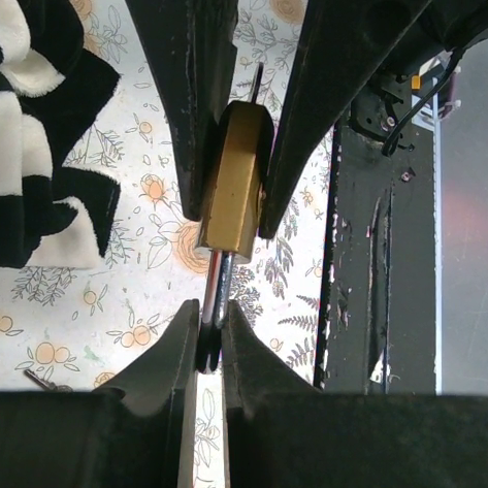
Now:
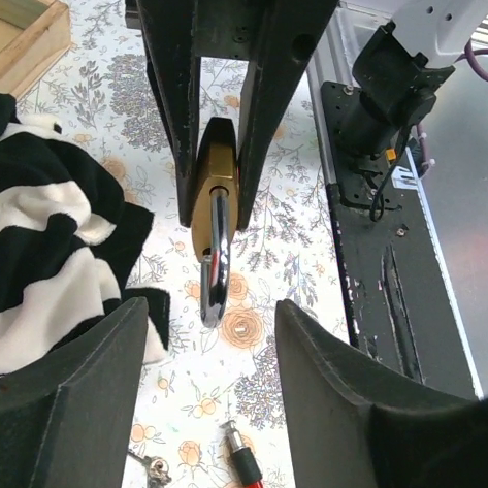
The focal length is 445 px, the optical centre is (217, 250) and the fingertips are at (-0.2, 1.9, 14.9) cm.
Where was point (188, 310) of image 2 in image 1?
[140, 211]
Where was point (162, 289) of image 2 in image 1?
[112, 178]
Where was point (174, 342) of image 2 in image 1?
[115, 248]
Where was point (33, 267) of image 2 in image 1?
out of view
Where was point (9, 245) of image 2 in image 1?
out of view
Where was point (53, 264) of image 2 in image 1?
out of view
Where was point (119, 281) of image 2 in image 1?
[54, 153]
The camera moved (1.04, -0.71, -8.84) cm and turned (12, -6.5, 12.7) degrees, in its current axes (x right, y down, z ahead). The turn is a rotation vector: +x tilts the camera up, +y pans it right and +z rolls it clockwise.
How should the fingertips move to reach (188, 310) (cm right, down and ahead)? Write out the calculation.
Match in image 1: (140, 211)
Lens distortion: small
With the camera's turn undone = (140, 211) rotated by (-12, 6.5, -12.7) degrees = (194, 316)
Disparity in x = 194 - 188 = 6 px, too small to triangulate
Depth by eye ~ 40.4 cm
Right of the camera = (x - centre x) * depth / focal length = (188 - 217) * 40.4 / 445 = -2.6 cm
Down from the camera = (y - centre y) * depth / focal length = (310 - 250) * 40.4 / 445 = 5.4 cm
Offset = (right, down, depth) - fingertips = (-2.6, 5.4, 40.4) - (-0.2, 1.9, 14.9) = (-2.4, 3.5, 25.5) cm
Would closing now pinch that exact spot? no
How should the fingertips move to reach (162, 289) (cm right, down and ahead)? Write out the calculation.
Match in image 1: (112, 178)
Lens distortion: small
With the camera's turn undone = (112, 178) rotated by (-12, 6.5, -12.7) degrees = (162, 290)
Disparity in y = 290 - 289 = 1 px, too small to triangulate
Depth by eye ~ 40.7 cm
Right of the camera = (x - centre x) * depth / focal length = (162 - 217) * 40.7 / 445 = -5.0 cm
Down from the camera = (y - centre y) * depth / focal length = (289 - 250) * 40.7 / 445 = 3.6 cm
Offset = (right, down, depth) - fingertips = (-5.0, 3.6, 40.7) - (-0.2, 1.9, 14.9) = (-4.8, 1.7, 25.8) cm
Would closing now pinch that exact spot? no
